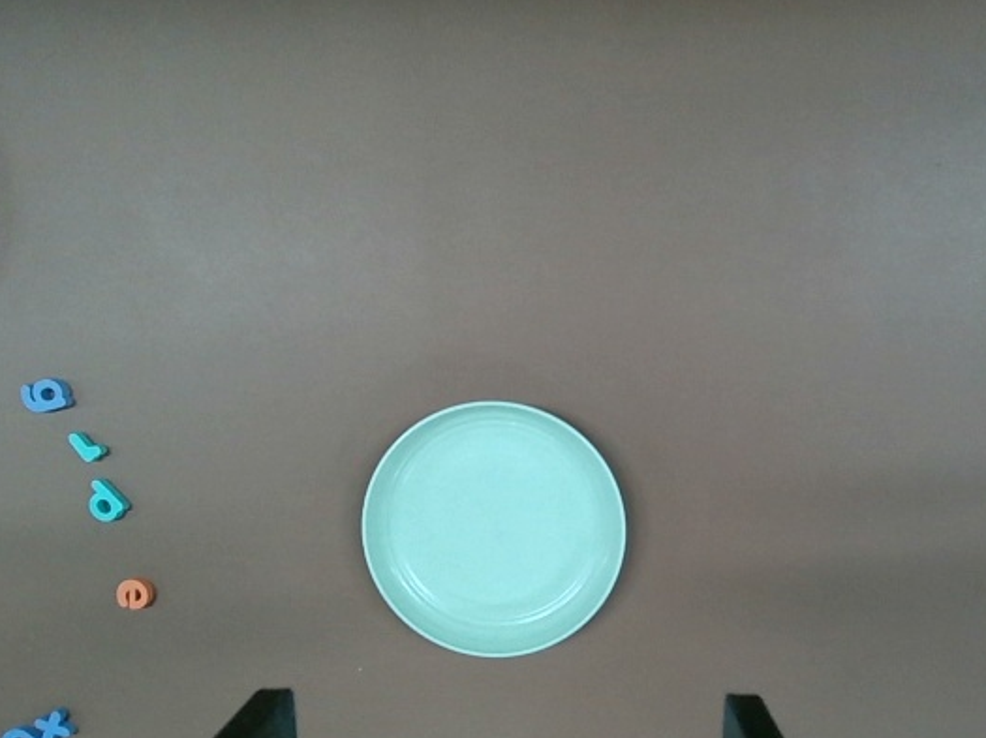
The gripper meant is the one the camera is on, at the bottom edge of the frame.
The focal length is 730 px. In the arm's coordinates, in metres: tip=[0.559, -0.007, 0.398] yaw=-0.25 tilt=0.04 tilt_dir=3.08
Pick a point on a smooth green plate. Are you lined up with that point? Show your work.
Smooth green plate: pixel (494, 517)
Going straight down, the gripper lands at: (565, 461)
Gap right in the image ≈ -0.056 m
Gap up in the image ≈ -0.044 m
Image right, in the arm's axes = (cos(yaw), sin(yaw)) = (cos(-0.25), sin(-0.25)) = (0.969, -0.247)
Image up, in the arm's axes = (-sin(yaw), cos(yaw)) = (0.247, 0.969)
Move = gap right × image right + gap up × image up = -0.056 × (0.969, -0.247) + (-0.044) × (0.247, 0.969) = (-0.065, -0.029) m
Goal = tip + move = (0.559, -0.007) + (-0.065, -0.029) = (0.494, -0.036) m
Length of the move = √((-0.065)² + (-0.029)²) = 0.071 m
Lined up (within 0.02 m)? 0.071 ≥ 0.02, so no
